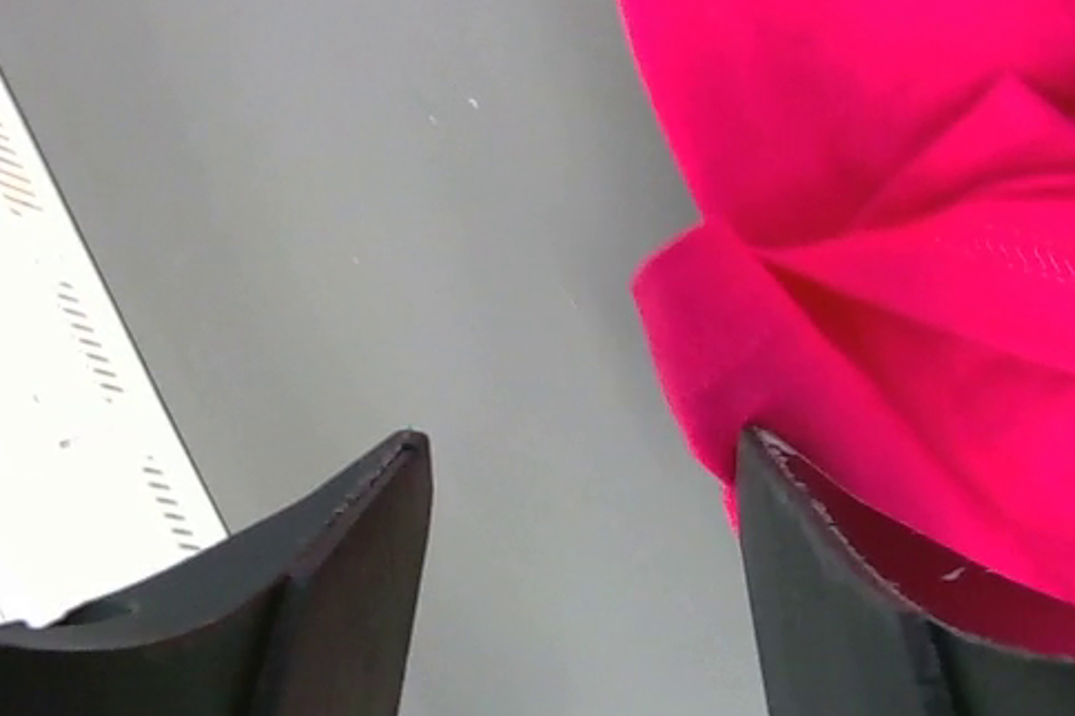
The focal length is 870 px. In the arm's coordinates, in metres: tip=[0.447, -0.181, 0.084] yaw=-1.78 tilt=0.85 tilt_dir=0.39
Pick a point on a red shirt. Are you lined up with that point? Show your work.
Red shirt: pixel (920, 136)
Where the gripper would land if lowered vertically: (722, 376)
Offset right in the picture ≈ 0.042 m
Offset up in the picture ≈ 0.052 m
Picture right, in the arm's axes = (cos(yaw), sin(yaw)) = (cos(-1.78), sin(-1.78)) = (-0.208, -0.978)
Picture up, in the arm's axes = (-sin(yaw), cos(yaw)) = (0.978, -0.208)
Move = offset right · picture right + offset up · picture up = 0.042 · (-0.208, -0.978) + 0.052 · (0.978, -0.208) = (0.042, -0.052) m
Goal = tip + move = (0.447, -0.181) + (0.042, -0.052) = (0.489, -0.233) m
Length of the move = √(0.042² + (-0.052)²) = 0.067 m
Lined up (within 0.02 m)? 0.067 ≥ 0.02, so no
